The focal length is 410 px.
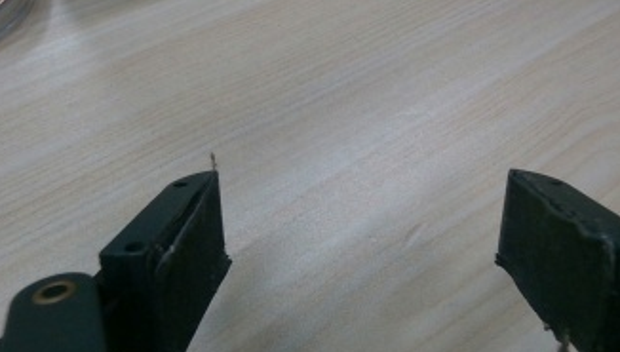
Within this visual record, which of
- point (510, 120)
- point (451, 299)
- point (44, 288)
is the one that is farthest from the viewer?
point (510, 120)

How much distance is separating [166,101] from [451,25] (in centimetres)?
11.5

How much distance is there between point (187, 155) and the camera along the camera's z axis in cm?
13.3

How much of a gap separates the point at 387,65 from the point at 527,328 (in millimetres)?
99

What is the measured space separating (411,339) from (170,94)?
11.0 centimetres

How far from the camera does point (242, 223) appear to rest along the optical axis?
0.405ft

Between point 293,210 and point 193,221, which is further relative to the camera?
point 293,210

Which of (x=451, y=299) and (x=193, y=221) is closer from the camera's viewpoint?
(x=193, y=221)

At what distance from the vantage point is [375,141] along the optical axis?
0.452 ft

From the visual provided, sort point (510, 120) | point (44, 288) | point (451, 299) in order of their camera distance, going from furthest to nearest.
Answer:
point (510, 120)
point (451, 299)
point (44, 288)

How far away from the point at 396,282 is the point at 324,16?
0.353 ft

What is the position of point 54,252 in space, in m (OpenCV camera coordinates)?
(-0.071, 0.021, 0.118)

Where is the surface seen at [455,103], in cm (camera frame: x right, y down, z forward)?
(5.3, -2.6, 14.6)

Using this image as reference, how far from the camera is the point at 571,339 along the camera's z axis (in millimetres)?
72

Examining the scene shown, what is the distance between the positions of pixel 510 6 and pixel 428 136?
8.1cm

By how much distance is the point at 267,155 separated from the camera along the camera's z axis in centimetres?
13.4

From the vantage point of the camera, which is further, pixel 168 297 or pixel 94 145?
pixel 94 145

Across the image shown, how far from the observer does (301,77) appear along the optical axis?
15.0cm

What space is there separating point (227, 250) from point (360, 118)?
0.062m

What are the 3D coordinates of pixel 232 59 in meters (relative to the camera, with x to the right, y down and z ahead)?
(-0.028, -0.043, 0.152)

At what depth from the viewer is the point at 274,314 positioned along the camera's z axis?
0.367ft

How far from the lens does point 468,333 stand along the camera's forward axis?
4.36 inches

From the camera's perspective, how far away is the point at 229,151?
0.135 metres
